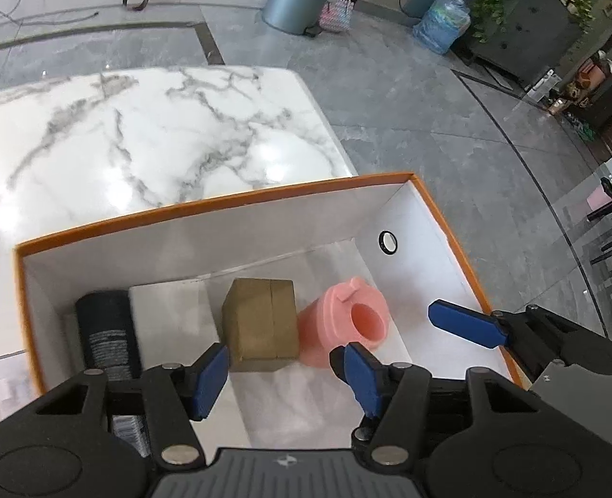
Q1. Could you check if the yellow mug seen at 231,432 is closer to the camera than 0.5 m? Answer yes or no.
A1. This image doesn't seem to have a yellow mug in it.

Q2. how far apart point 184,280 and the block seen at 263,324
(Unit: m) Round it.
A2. Approx. 0.07 m.

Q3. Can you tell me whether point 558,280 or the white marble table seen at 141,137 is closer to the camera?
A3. The white marble table seen at 141,137.

